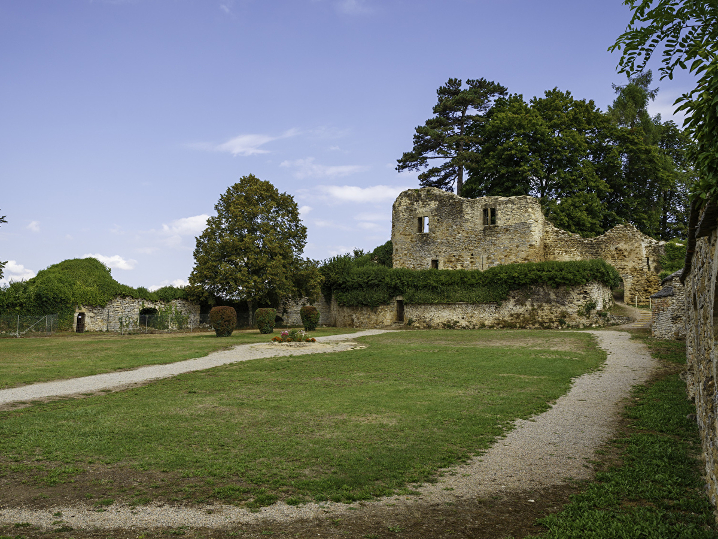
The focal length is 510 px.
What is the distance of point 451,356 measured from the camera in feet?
54.3

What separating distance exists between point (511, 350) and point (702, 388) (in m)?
12.0

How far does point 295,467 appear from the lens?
567 centimetres

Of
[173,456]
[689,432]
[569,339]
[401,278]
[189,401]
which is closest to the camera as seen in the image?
[173,456]

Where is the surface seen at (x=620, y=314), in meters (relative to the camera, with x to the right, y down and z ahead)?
(13.70, 2.35, 27.96)

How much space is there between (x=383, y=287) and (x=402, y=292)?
1327mm

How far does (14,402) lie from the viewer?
8.95 meters

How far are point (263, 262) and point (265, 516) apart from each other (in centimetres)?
2551

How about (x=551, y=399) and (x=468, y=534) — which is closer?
(x=468, y=534)

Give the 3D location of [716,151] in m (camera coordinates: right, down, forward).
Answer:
(1.99, -0.66, 3.01)

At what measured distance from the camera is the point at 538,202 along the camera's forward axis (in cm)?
3353

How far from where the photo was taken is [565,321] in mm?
27540

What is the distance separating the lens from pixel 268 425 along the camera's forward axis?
7.52m

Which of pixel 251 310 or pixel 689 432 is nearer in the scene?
pixel 689 432

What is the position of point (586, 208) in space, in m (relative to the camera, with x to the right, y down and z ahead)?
(14.84, -4.00, 34.76)

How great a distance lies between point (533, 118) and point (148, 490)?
3487cm

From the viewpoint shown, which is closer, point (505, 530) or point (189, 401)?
point (505, 530)

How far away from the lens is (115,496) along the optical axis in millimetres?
4701

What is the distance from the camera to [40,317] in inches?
1090

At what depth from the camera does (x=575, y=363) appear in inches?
582

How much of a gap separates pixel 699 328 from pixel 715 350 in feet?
6.29

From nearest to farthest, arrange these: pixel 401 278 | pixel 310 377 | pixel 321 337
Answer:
pixel 310 377 → pixel 321 337 → pixel 401 278

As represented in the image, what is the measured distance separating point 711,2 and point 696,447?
5.06m
